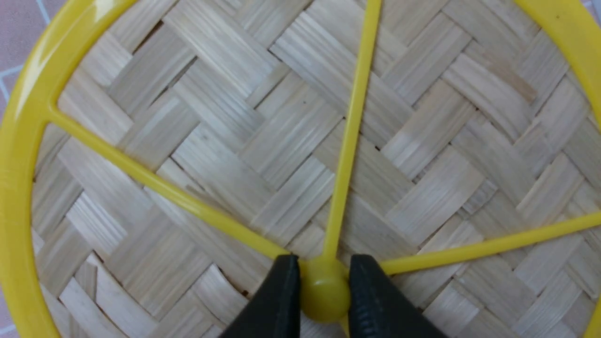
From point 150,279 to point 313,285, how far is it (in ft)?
0.16

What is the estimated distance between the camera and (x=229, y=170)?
123 mm

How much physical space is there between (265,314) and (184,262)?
0.156 ft

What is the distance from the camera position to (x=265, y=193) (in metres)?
0.12

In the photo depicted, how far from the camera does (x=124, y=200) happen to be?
0.12 metres

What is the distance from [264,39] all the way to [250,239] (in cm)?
5.9

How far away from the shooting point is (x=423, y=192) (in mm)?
125

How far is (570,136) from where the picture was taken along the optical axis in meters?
0.13

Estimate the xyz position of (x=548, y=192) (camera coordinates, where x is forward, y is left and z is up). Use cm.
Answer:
(12.5, -7.0, -0.5)

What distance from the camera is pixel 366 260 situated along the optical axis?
10.9cm

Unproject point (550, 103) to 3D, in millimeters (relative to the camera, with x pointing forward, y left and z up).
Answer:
(126, -71, 21)

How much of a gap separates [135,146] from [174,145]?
0.01 m

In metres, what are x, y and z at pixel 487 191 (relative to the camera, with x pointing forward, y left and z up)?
(0.123, -0.051, -0.004)

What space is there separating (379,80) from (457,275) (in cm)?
6.2

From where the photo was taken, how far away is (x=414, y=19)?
124mm

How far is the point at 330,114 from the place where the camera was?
12.5 centimetres

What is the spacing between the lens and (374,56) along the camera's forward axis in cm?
12.4
